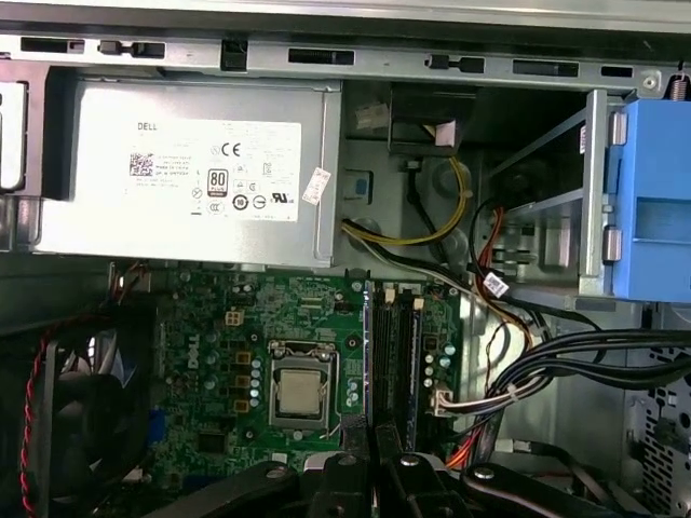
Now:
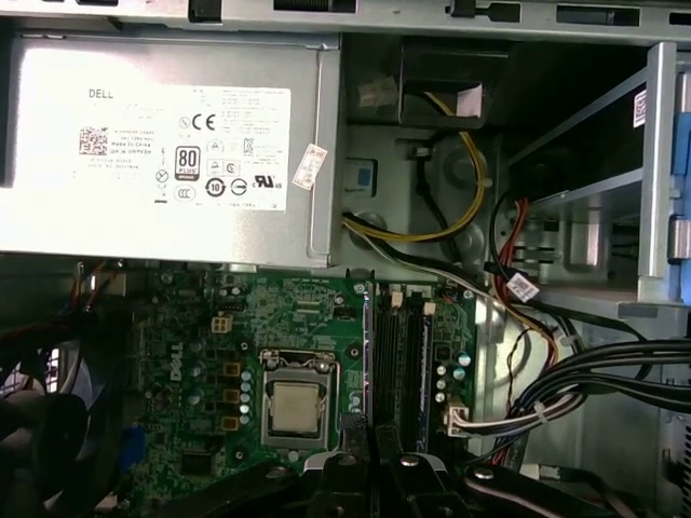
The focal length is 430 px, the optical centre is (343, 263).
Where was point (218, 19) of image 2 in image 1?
[244, 69]
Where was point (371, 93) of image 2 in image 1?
[368, 118]
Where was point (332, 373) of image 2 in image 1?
[332, 362]
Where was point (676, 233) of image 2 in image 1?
[609, 240]
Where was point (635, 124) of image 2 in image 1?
[580, 151]
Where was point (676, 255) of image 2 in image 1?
[608, 257]
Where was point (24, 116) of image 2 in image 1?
[85, 144]
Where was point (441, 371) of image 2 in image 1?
[429, 360]
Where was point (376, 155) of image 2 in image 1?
[372, 168]
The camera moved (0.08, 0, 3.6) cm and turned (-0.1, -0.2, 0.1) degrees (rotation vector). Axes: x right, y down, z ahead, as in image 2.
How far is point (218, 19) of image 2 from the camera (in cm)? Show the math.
In image 1: (244, 69)
Lens distortion: small
Without the rotation = (244, 69) rotated by (0.1, 0.2, -0.1) degrees = (245, 68)
Parallax in y = 68 - 19 = 49 px
Pixels from centre = 68 - 263 = -195 px
Depth = (focal length * move down - pixels from centre * move ahead) / parallax = (430 * 0 - (-195) * 3.6) / 49 = (0 - (-702)) / 49 = 702 / 49 = 14.3 cm
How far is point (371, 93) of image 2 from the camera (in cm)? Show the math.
In image 1: (368, 118)
Lens distortion: small
Without the rotation = (368, 118) rotated by (0.1, 0.2, -0.1) degrees = (369, 117)
Parallax in y = 117 - 93 = 24 px
Pixels from centre = 117 - 263 = -146 px
Depth = (focal length * move down - pixels from centre * move ahead) / parallax = (430 * 0 - (-146) * 3.6) / 24 = (0 - (-525.6)) / 24 = 525.6 / 24 = 21.9 cm
